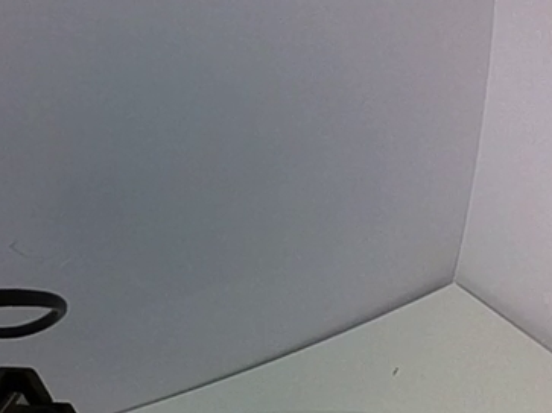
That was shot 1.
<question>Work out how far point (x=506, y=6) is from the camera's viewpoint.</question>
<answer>563 mm</answer>
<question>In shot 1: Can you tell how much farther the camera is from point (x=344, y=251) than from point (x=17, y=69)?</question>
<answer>257 mm</answer>
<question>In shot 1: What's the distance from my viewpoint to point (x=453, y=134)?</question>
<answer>624 mm</answer>
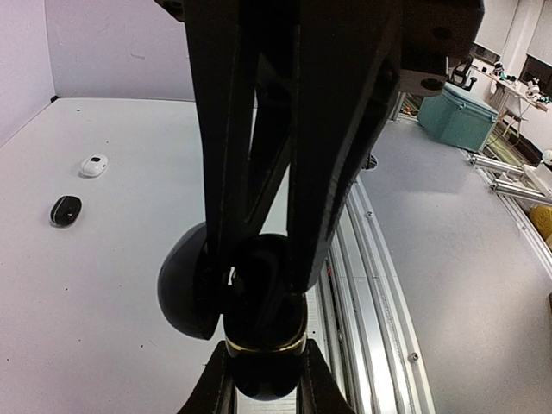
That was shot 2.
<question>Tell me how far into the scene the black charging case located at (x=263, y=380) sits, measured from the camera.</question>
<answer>67 mm</answer>
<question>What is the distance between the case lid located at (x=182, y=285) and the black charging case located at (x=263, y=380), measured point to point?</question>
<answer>33 mm</answer>
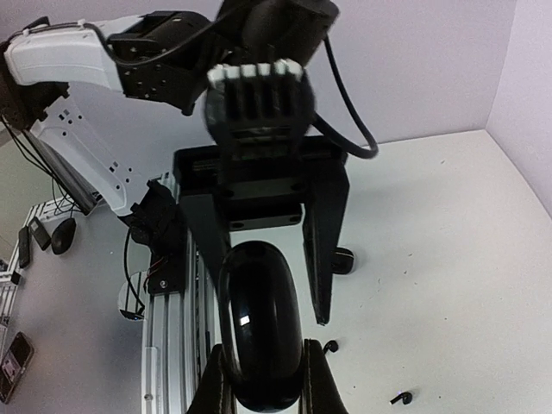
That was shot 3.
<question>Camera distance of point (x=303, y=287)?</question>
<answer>463 mm</answer>
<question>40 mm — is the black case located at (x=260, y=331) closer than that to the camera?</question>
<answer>no</answer>
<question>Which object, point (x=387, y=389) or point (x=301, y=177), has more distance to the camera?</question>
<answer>point (x=387, y=389)</answer>
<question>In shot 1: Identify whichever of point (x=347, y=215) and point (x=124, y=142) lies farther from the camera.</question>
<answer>point (x=347, y=215)</answer>
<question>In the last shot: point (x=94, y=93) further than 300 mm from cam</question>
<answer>yes</answer>
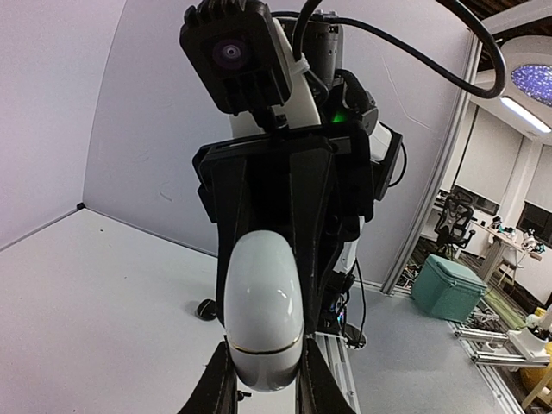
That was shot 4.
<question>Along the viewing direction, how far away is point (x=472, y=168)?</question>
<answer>4414 mm</answer>
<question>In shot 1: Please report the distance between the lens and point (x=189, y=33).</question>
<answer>403 mm</answer>
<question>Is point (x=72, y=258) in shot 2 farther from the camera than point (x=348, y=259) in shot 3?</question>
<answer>no</answer>
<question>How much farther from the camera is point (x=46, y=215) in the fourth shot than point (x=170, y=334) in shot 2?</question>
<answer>387 mm</answer>
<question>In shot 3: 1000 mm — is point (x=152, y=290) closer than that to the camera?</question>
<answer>yes</answer>
